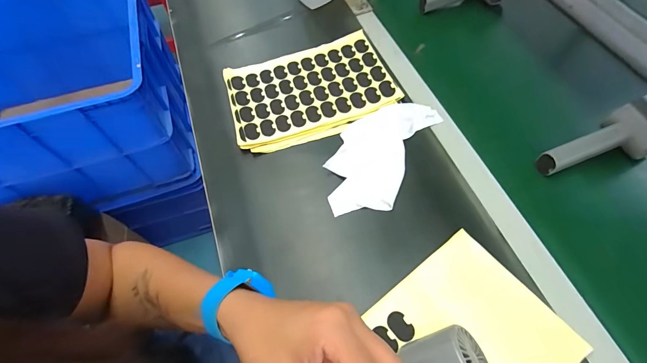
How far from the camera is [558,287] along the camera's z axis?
1.065 feet

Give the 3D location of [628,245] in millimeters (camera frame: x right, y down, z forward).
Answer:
(597, 126, 635)

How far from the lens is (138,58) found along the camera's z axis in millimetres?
675

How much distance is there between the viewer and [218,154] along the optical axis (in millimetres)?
448

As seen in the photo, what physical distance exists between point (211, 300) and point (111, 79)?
43.42 inches

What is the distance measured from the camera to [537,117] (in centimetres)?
67.5

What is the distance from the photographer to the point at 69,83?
1040 mm

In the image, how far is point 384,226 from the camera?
1.236 ft

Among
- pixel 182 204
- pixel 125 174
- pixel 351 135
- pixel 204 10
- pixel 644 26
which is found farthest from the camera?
pixel 204 10

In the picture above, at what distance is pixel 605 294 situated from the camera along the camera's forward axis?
0.640 m

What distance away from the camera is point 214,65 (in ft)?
1.739

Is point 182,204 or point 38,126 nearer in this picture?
point 38,126

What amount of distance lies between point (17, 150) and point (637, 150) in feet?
3.254

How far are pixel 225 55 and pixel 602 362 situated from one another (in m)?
0.609

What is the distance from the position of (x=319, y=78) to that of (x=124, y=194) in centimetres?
65.8

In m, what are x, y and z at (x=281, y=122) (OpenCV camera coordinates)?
(-0.058, -0.082, 0.451)

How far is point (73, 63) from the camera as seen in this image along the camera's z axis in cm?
100.3

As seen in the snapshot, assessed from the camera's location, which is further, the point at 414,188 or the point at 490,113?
the point at 490,113

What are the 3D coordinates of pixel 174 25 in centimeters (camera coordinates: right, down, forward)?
(-26.9, -28.2, 58.6)

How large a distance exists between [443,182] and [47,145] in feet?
2.424

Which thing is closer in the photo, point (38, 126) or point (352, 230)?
point (352, 230)

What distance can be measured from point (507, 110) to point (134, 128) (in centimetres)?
78.9

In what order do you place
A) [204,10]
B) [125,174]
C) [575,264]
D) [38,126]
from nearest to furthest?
1. [38,126]
2. [575,264]
3. [125,174]
4. [204,10]
